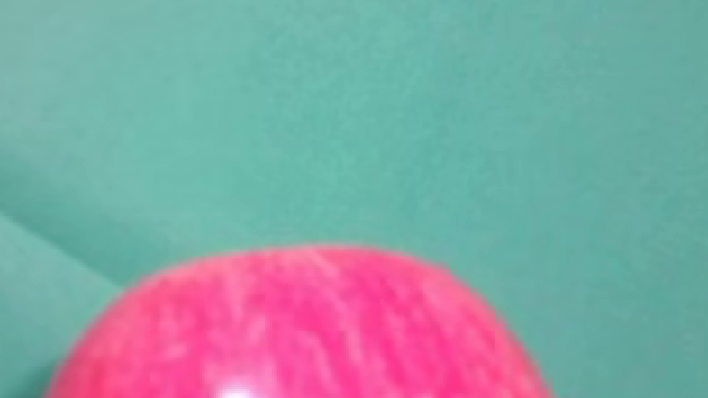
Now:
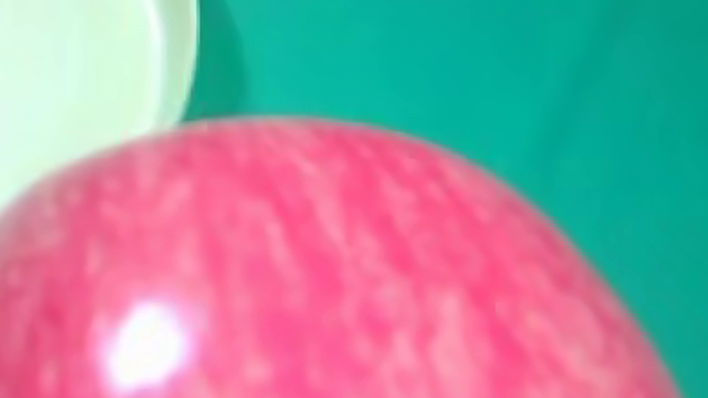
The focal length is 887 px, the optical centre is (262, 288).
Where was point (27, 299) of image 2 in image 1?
moved
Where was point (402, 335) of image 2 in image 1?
moved
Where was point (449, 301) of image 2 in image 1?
moved
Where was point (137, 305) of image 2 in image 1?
moved
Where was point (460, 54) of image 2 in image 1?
out of view
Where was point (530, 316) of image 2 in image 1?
moved
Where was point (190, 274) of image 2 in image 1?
moved
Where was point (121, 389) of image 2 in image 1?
moved
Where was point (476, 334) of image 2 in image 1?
moved
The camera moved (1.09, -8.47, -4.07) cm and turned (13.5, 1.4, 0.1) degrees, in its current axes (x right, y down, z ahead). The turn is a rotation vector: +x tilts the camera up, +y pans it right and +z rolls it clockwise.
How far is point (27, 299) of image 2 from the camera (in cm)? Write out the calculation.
In image 1: it moved, so can't triangulate
Estimated depth ≈ 6.4 cm
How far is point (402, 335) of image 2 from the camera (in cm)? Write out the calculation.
In image 1: it moved, so can't triangulate
Estimated depth ≈ 6.0 cm
